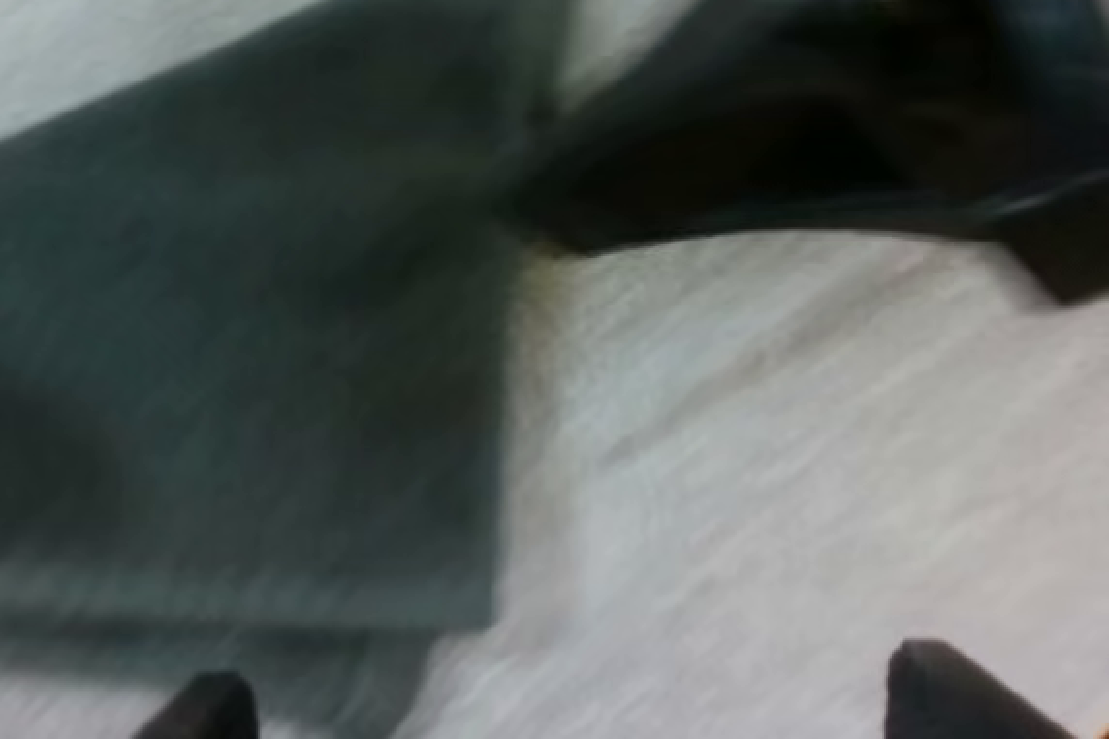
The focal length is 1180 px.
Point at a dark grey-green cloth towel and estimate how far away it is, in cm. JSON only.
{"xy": [189, 322], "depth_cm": 32.9}
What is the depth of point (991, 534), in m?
0.366
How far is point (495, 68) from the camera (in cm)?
38.4
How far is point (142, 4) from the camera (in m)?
0.361
